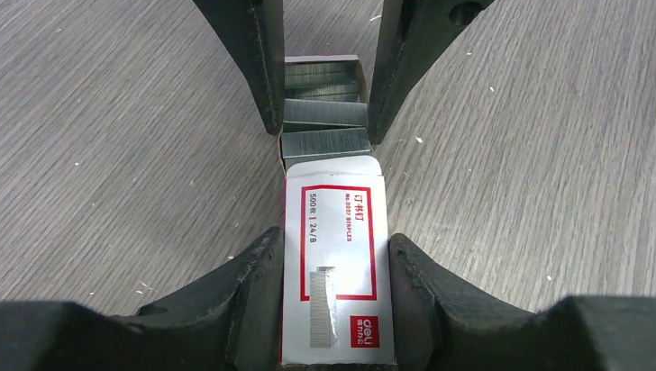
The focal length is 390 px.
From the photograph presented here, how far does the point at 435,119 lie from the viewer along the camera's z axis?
7.10 inches

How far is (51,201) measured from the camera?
0.157 meters

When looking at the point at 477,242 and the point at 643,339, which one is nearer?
the point at 643,339

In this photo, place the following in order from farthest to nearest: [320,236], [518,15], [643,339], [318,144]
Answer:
[518,15], [318,144], [320,236], [643,339]

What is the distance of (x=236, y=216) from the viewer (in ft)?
0.513

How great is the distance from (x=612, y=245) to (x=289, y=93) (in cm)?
15.2

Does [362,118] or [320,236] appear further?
[362,118]

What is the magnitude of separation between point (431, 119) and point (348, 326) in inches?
4.05

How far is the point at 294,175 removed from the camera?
0.494ft

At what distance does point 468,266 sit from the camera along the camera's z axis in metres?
0.151

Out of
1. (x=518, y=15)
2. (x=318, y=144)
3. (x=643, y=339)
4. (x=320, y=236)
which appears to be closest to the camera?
(x=643, y=339)

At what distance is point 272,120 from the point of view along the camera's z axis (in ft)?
0.478

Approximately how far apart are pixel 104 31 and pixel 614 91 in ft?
0.843

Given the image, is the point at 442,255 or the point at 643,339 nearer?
the point at 643,339

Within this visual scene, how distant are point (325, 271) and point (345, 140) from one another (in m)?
0.056

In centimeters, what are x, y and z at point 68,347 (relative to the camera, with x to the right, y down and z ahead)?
(-2.3, 1.5, 3.5)

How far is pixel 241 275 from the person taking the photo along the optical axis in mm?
96

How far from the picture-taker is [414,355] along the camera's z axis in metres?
0.087

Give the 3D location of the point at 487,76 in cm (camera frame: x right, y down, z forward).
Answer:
(8.0, -5.5, 19.3)

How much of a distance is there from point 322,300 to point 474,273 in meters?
0.063

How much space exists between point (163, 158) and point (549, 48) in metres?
0.201

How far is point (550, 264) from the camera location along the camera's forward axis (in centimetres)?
15.2

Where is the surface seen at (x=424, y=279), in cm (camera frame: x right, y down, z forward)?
(2.3, 2.3, 9.2)
